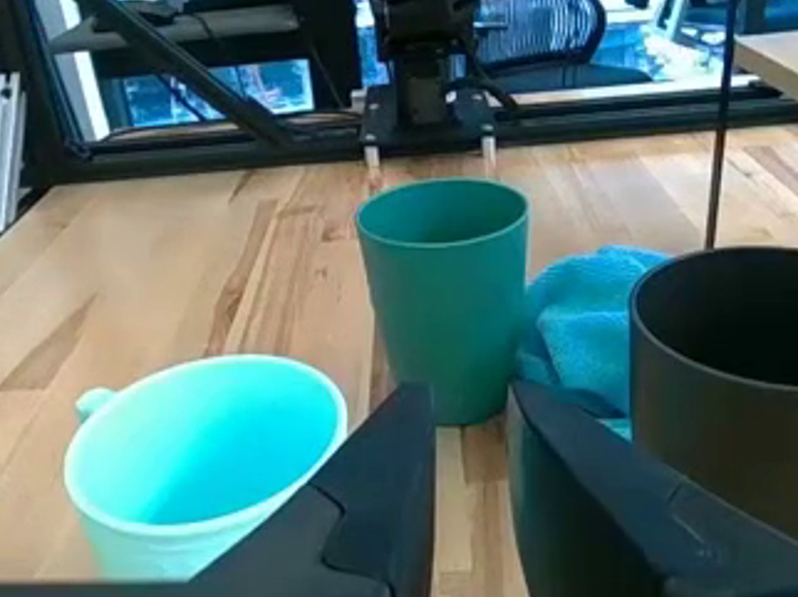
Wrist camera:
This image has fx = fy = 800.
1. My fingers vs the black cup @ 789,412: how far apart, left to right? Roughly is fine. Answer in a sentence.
Measured sideways from the fingers, the position of the black cup @ 789,412 is 3 in to the right.
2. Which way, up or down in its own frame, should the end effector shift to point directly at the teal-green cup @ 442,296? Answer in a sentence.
To aim directly at the teal-green cup @ 442,296, the end effector must shift, in its own frame, down.
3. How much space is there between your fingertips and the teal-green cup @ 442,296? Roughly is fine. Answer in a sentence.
Distance from the claw tips to the teal-green cup @ 442,296 is estimated at 9 in.
